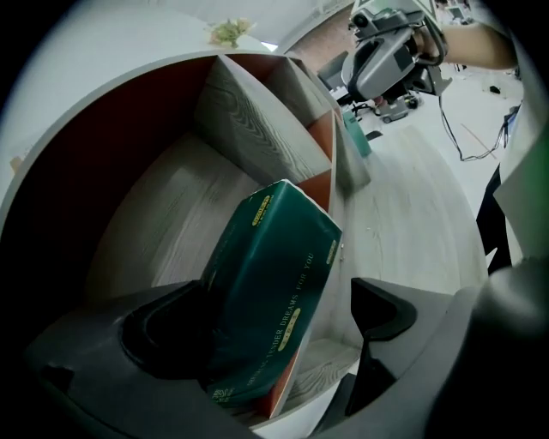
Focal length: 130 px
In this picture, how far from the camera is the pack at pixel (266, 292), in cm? 7cm
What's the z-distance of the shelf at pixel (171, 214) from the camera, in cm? 15cm
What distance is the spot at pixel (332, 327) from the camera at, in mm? 334mm
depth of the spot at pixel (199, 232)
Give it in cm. 17cm
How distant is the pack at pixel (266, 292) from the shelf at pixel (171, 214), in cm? 16cm
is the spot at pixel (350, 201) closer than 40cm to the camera no
